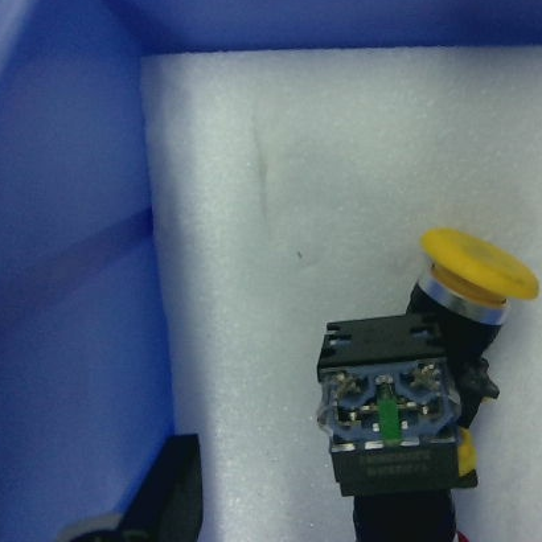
With the gripper as reference, the yellow button @ (473, 261) sits to the right.
The range from the camera to the yellow button @ (473, 261) is 175 mm.
To be aimed dead at the yellow button @ (473, 261), I should move in my camera view up.
